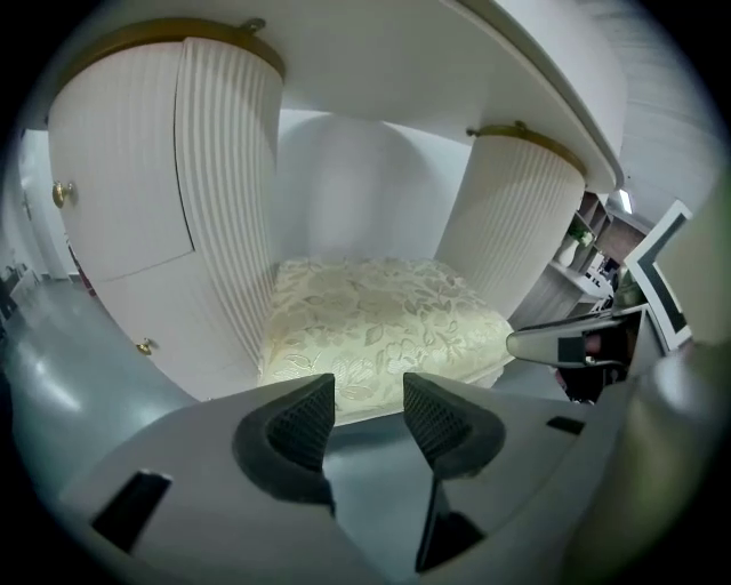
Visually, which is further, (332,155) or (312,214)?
(312,214)

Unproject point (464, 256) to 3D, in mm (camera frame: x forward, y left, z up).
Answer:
(358, -222, 78)

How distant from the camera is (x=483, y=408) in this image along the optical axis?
0.046 m

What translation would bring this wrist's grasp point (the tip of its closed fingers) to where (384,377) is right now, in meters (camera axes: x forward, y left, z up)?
(0.035, -0.008, -0.025)

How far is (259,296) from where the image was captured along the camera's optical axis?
267 millimetres

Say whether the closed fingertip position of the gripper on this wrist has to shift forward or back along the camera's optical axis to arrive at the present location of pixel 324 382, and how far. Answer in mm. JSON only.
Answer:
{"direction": "back", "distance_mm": 22}

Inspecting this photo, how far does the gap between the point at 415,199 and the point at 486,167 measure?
37.3 centimetres

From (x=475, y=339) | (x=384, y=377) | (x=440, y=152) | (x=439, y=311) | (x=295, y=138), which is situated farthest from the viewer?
(x=440, y=152)

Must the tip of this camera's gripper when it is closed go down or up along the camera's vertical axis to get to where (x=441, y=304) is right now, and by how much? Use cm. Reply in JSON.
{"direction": "up", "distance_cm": 3.5}

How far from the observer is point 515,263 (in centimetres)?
29.1

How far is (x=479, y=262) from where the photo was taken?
33.4 centimetres

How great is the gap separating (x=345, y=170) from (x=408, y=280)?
48.7 cm

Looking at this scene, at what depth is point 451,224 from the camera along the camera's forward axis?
383 mm

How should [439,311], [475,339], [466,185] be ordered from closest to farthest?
[475,339] < [439,311] < [466,185]

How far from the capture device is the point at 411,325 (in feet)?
0.607

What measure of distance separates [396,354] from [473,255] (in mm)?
308

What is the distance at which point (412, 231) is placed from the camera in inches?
27.40

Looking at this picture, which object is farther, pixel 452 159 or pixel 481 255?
pixel 452 159

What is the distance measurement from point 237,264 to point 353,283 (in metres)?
0.166

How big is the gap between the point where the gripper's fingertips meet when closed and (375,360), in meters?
0.043

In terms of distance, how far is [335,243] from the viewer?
679 mm

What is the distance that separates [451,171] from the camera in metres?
0.553

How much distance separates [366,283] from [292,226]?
0.519m

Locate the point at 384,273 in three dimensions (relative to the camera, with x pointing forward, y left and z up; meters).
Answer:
(0.261, -0.026, 0.026)

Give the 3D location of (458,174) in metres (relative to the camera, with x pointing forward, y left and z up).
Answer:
(0.562, -0.365, 0.466)

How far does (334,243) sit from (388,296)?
0.526 meters

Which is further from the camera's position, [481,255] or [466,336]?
[481,255]
